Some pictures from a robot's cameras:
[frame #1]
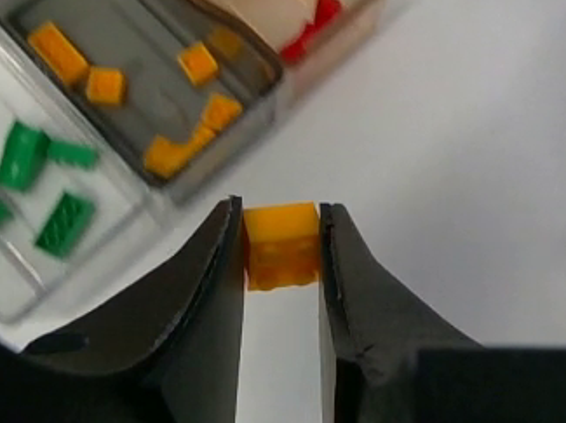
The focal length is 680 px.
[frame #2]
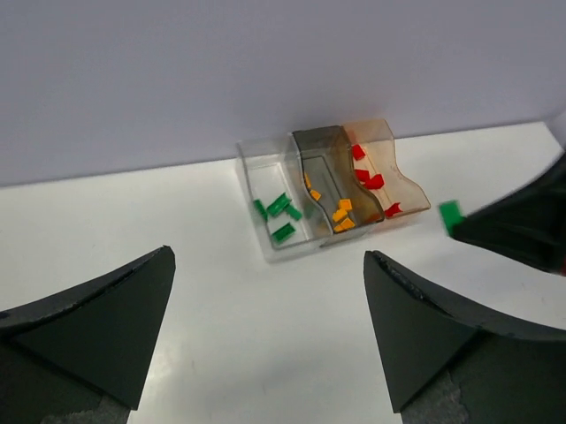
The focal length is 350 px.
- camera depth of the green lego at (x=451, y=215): 313 millimetres
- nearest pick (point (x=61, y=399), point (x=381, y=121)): Point (x=61, y=399)
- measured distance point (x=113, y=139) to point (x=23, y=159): 104 millimetres
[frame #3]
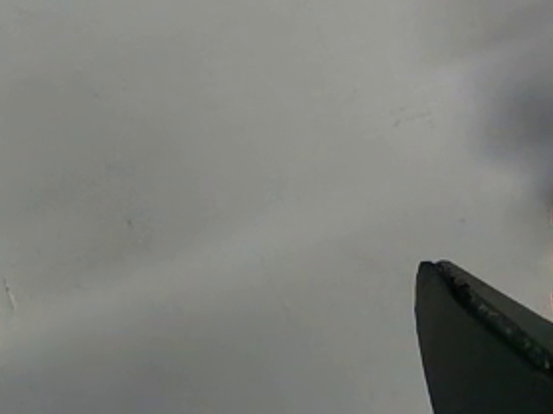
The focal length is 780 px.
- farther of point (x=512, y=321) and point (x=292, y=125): Point (x=292, y=125)
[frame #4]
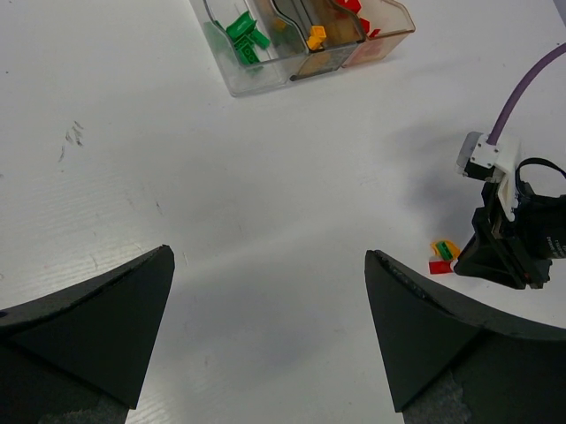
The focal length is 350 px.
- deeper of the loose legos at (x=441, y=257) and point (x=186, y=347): The loose legos at (x=441, y=257)
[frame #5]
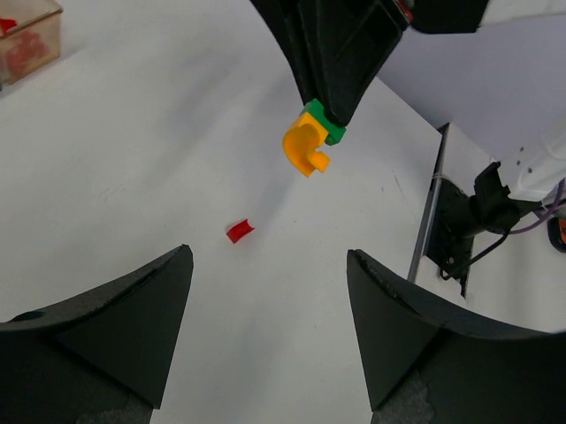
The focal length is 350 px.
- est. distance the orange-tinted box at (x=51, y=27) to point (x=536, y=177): 601 millimetres
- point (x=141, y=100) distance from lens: 432 millimetres
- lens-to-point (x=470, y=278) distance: 607 millimetres
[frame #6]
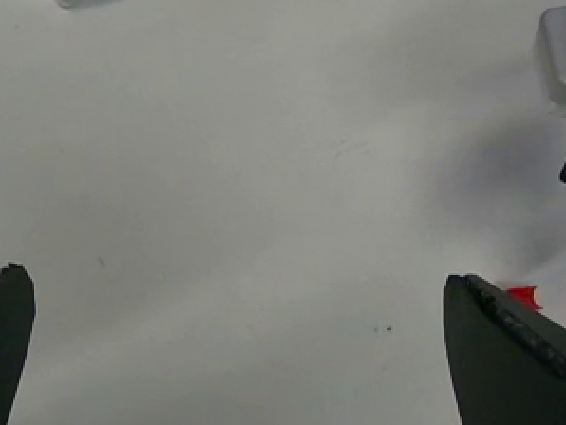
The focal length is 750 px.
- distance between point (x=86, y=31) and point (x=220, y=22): 86 millimetres
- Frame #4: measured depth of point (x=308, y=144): 418 millimetres
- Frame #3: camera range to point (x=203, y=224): 387 millimetres
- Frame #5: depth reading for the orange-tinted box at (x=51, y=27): 359 millimetres
